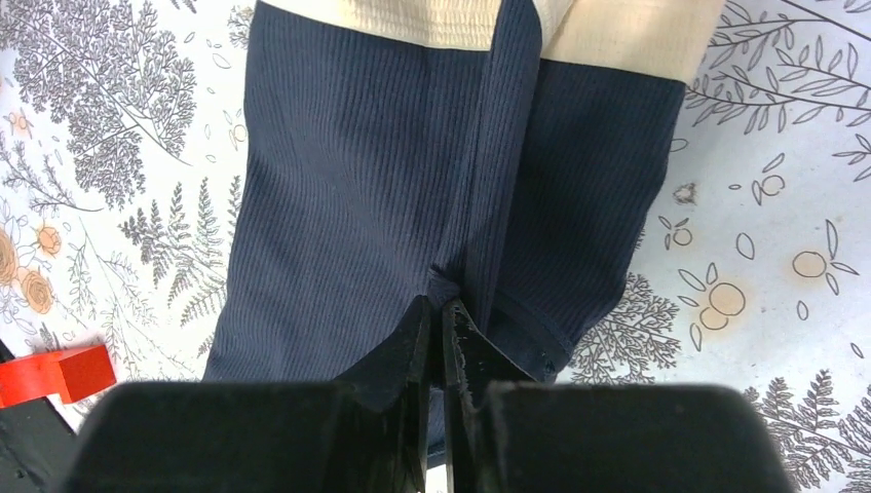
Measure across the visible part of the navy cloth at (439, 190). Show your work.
Actual size ≈ 16.3 cm
Edge pixels: (244, 190), (658, 190)
Size in pixels = 658 - 244 = 414 px
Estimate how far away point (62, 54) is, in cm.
23.0
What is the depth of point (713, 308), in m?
0.145
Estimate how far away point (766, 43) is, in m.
0.128
